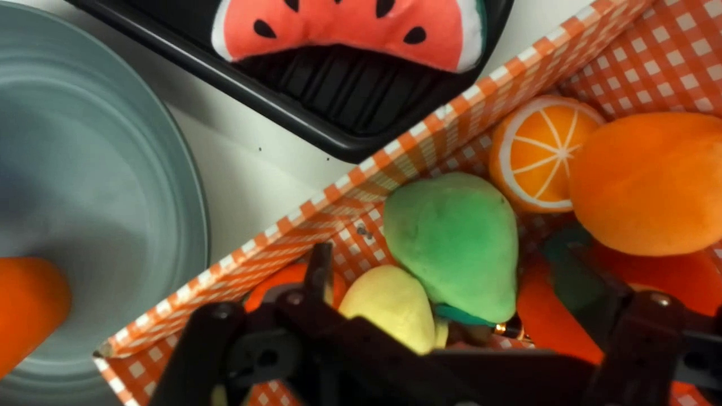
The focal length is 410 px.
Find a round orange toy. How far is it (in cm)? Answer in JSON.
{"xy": [542, 133], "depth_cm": 18.4}
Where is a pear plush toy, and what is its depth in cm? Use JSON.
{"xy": [449, 221], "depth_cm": 18.1}
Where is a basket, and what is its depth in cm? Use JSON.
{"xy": [630, 58], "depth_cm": 17.2}
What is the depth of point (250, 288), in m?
0.20
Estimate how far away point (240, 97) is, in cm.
22.4
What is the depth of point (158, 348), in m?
0.18
